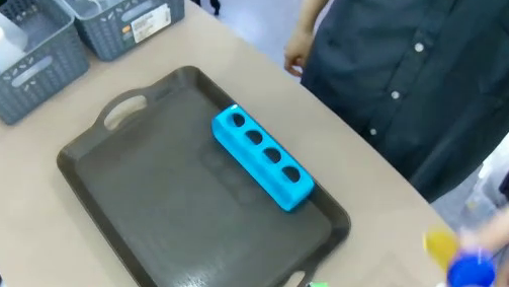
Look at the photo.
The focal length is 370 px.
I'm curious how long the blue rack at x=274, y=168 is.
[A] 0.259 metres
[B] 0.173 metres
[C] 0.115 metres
[B]
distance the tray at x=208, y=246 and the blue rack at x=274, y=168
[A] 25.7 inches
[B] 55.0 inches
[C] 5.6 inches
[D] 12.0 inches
[C]
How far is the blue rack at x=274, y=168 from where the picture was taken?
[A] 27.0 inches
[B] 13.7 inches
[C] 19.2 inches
[C]
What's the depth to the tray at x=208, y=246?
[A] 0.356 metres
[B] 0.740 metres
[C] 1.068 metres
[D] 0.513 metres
[D]
